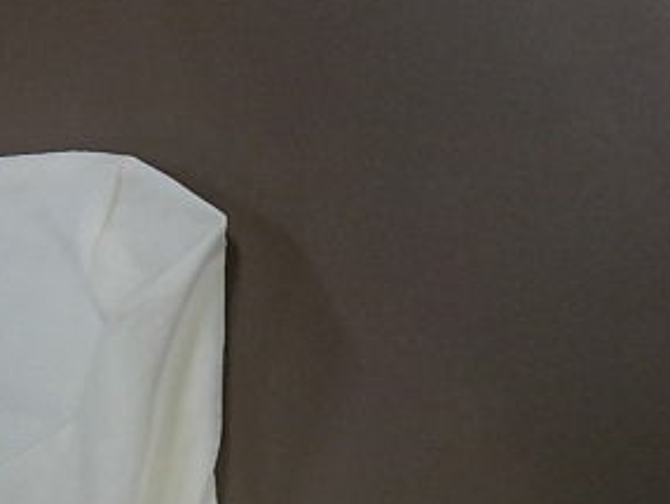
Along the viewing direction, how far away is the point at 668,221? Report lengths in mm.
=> 354
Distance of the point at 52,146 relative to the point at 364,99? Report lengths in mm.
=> 142
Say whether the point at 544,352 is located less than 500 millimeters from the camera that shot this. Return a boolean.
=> True
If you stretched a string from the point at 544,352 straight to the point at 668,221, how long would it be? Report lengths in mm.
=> 59
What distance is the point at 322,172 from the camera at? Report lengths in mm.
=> 412
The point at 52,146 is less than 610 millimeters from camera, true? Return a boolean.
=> True
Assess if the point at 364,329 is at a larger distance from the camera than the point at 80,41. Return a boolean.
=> False
